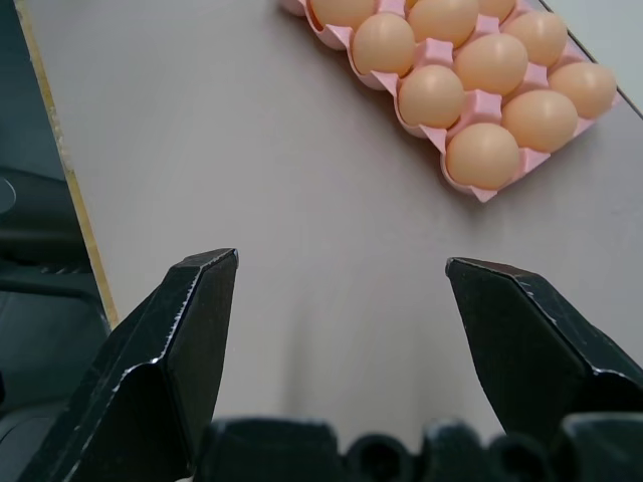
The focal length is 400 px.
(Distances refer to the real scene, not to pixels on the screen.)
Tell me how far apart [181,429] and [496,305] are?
0.062 m

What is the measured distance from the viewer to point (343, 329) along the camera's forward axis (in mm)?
201

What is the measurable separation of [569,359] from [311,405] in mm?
146

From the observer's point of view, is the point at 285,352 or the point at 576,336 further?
the point at 285,352

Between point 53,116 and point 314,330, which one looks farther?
point 53,116

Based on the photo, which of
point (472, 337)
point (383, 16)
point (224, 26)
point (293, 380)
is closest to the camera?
point (472, 337)

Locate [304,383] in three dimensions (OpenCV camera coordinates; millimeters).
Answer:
(-5, 69, 191)

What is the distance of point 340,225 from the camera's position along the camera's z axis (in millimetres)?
225

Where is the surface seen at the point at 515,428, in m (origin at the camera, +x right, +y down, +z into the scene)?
(0.037, 0.035, 0.073)

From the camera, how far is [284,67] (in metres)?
0.269

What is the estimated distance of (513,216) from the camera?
23.7 centimetres

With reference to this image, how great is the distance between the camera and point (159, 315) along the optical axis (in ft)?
0.208

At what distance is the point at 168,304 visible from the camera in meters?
0.066

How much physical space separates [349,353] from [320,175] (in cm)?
10.5

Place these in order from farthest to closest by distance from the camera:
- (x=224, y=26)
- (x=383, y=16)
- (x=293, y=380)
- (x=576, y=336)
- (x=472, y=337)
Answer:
(x=224, y=26)
(x=383, y=16)
(x=293, y=380)
(x=472, y=337)
(x=576, y=336)

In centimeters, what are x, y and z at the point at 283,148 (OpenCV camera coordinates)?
(-1.9, -5.6, 24.4)

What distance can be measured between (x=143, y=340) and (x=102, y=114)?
0.236m

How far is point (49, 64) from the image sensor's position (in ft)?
0.848

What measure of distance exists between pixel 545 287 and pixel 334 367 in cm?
13.8

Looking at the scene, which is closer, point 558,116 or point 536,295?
point 536,295

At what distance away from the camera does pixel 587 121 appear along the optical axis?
0.242 m

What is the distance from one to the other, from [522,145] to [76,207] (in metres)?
0.257

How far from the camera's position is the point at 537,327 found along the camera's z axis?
0.218ft
